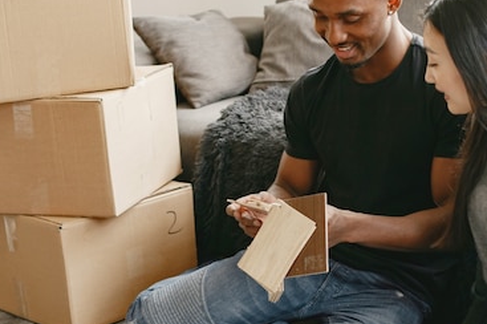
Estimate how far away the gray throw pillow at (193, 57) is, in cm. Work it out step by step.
Edges: (149, 16), (212, 103)
Real span ~ 31.9 cm
Apparent span = sqrt((212 - 149)**2 + (103 - 16)**2) = 107 px
Focal length ~ 990 px
Distance from the camera = focal length * real span / apparent span = 990 * 31.9 / 107 = 295.1 cm
